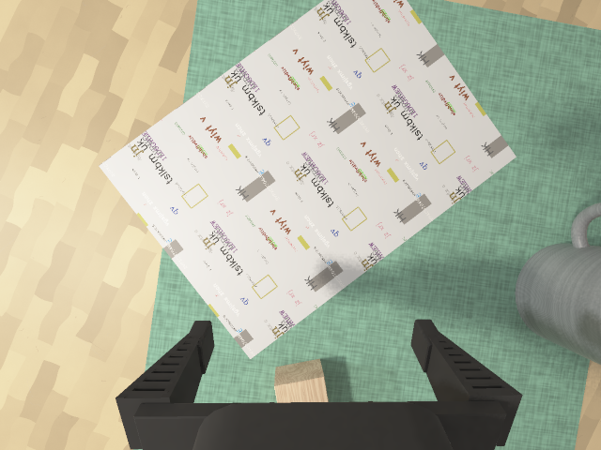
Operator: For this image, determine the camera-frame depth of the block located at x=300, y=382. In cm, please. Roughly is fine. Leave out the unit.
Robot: 24
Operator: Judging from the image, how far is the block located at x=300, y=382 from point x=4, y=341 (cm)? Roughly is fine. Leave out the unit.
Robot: 25
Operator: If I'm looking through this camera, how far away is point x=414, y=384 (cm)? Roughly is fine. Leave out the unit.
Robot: 28
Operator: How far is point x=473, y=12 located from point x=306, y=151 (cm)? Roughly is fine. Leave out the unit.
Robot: 19
